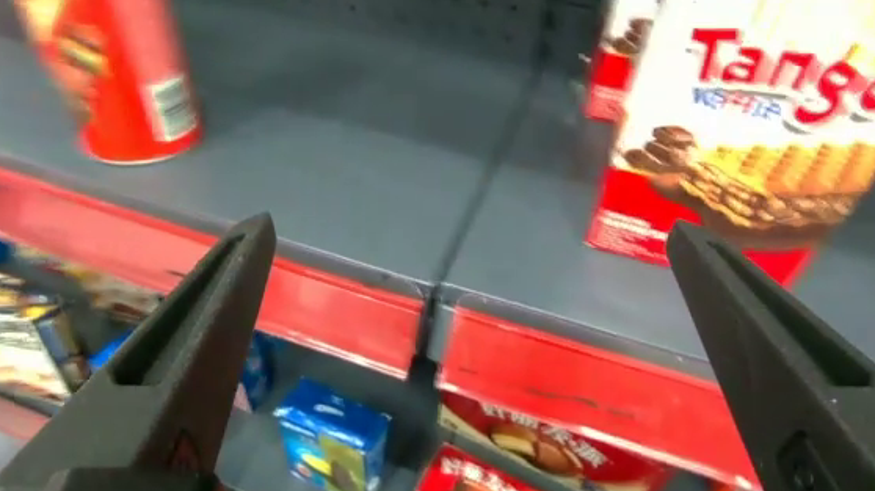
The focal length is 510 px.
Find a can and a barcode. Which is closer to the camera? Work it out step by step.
Can: at (93, 7), depth ≈ 25.3 cm
Barcode: at (170, 93), depth ≈ 29.2 cm
Compare the depths: 25.3 < 29.2
Closer to the camera: can
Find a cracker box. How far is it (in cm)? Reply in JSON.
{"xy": [787, 85], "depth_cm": 19.8}
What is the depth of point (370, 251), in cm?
26.2
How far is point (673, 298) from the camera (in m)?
0.249
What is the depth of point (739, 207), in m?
0.235
